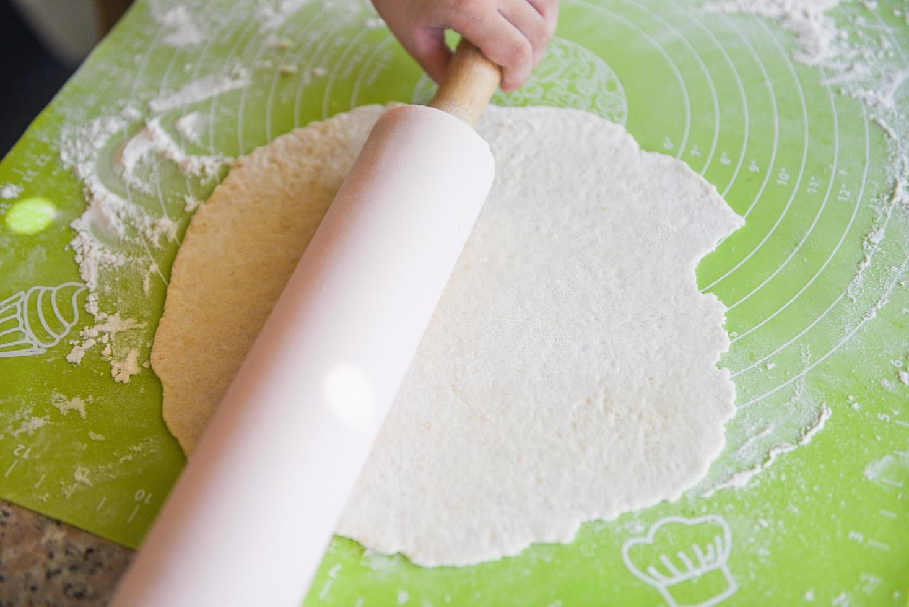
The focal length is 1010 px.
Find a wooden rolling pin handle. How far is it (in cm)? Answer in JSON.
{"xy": [467, 83], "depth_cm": 44.4}
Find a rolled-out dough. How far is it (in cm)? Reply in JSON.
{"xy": [502, 338], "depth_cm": 42.1}
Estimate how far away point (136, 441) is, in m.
0.409
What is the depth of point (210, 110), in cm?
51.6
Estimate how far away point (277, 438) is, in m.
0.353
